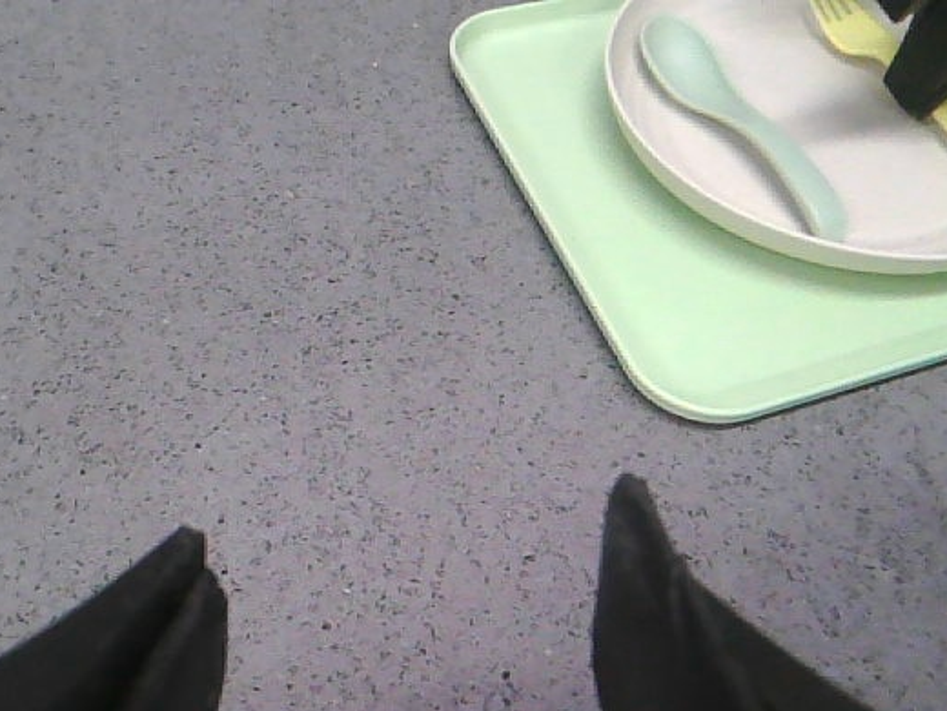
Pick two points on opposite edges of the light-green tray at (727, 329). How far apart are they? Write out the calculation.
Real span ≈ 23.8 cm
Opposite edges: (457, 77), (889, 374)
Apparent span = √((889 − 457)² + (374 − 77)²) = 524 px
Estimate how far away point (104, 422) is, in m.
0.33
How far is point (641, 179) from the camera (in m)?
0.41
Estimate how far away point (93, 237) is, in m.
0.39
